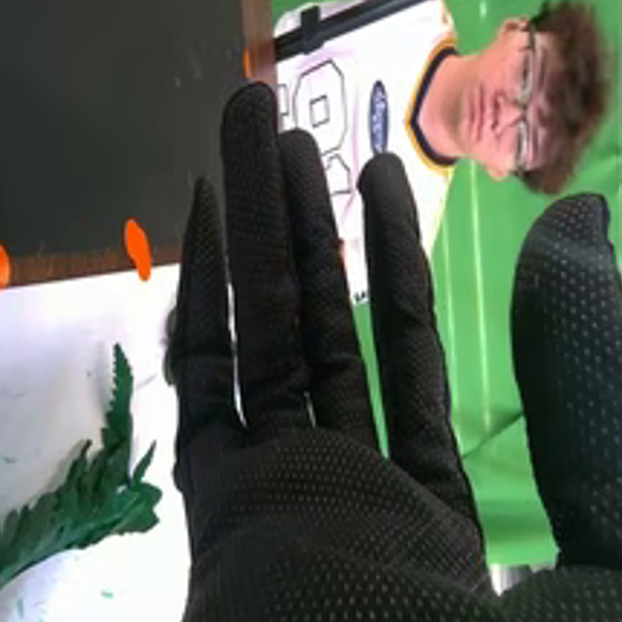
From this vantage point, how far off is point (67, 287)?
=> 145 mm
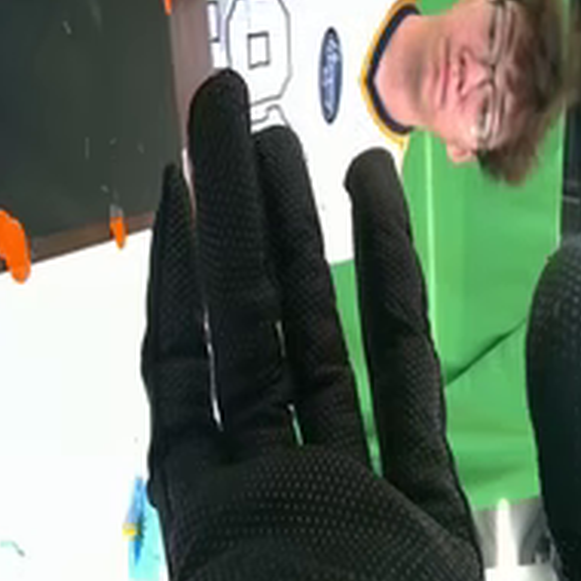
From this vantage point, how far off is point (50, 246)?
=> 192 mm
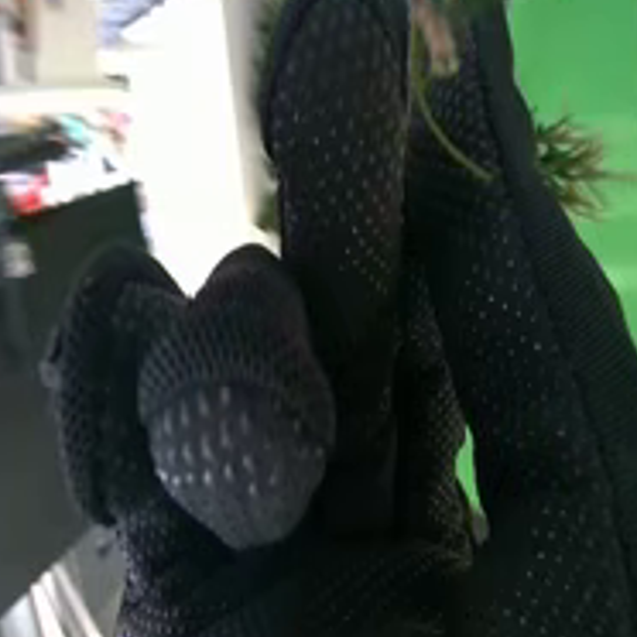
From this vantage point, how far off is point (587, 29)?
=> 941 mm
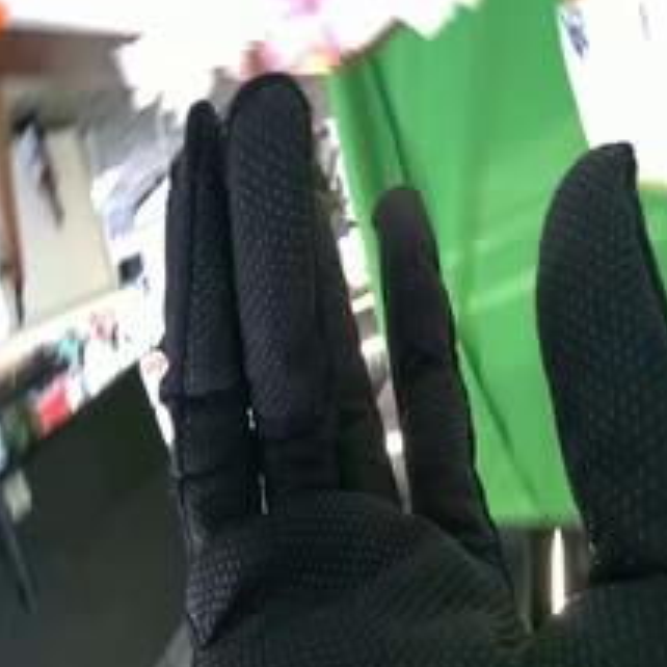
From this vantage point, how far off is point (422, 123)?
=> 1231 mm
